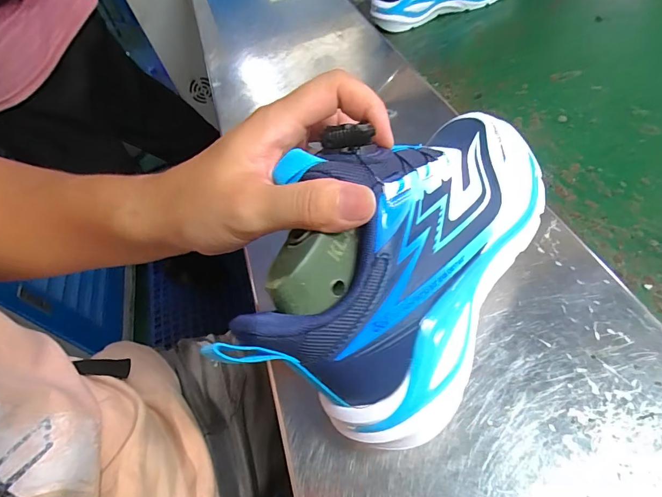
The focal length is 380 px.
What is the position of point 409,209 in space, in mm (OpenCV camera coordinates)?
(38, -18, 185)

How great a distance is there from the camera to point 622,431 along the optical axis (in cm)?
19.9

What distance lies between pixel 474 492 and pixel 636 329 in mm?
136

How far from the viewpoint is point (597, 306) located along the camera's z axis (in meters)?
0.239

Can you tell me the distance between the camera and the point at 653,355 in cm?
21.7

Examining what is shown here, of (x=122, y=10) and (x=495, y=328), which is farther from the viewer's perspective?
(x=122, y=10)

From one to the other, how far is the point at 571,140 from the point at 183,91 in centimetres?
126.4

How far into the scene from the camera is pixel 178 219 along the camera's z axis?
182 mm

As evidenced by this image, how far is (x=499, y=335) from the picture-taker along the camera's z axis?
242 millimetres

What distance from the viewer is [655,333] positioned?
0.224 metres

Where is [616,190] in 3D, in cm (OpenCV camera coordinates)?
(23.9, -4.8, 32.0)

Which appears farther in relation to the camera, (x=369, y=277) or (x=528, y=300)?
(x=528, y=300)

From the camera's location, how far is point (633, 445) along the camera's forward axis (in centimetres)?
19.4

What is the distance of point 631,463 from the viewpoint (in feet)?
0.624

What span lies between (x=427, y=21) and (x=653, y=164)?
372mm

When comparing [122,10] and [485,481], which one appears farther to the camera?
[122,10]

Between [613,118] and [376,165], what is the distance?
32.9 cm

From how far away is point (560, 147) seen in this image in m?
0.364

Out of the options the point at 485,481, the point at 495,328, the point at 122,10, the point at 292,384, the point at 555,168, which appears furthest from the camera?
the point at 122,10

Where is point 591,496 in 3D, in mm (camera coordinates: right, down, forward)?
(128, 122, 185)

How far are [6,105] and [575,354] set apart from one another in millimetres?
861

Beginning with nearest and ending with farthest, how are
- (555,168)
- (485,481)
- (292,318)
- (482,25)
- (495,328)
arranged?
(292,318) < (485,481) < (495,328) < (555,168) < (482,25)

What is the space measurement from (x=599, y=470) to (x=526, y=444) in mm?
34
